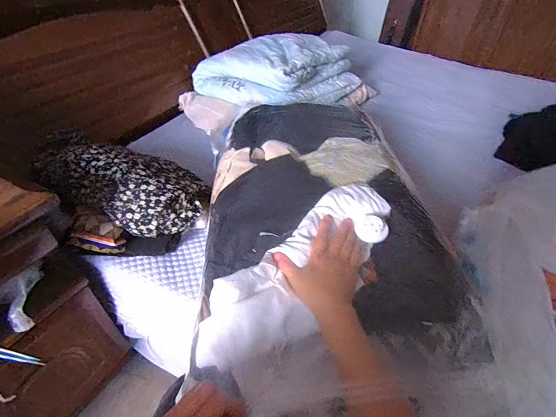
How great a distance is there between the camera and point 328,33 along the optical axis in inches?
65.97

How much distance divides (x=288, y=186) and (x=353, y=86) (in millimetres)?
741

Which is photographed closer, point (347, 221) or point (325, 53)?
point (347, 221)

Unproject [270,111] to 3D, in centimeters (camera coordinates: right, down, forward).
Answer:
(-1.8, -25.2, 79.2)

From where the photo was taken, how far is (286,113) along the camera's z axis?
0.79 metres

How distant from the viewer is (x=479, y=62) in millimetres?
1885

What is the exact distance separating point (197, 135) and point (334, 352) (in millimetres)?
764

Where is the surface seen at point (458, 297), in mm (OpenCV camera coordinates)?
(262, 128, 426)

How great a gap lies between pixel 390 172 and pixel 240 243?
32.8 cm

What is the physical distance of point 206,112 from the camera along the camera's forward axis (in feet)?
3.20

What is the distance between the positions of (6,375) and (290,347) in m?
0.51

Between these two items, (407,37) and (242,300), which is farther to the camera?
(407,37)

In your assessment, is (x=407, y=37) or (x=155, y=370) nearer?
(x=155, y=370)

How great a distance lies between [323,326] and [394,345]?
0.340 feet

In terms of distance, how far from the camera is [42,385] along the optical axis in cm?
63.5

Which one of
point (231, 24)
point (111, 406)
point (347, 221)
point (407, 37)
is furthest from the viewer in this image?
point (407, 37)

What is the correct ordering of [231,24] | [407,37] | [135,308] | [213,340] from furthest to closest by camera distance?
[407,37], [231,24], [135,308], [213,340]

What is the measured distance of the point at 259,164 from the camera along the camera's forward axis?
2.105 feet

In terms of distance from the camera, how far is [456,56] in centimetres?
195.3

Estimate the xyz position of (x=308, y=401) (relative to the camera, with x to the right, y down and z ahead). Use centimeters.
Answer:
(4.2, 26.6, 41.6)

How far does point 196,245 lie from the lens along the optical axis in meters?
0.69

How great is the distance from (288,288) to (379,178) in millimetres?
286

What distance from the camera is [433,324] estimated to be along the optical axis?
1.393 feet
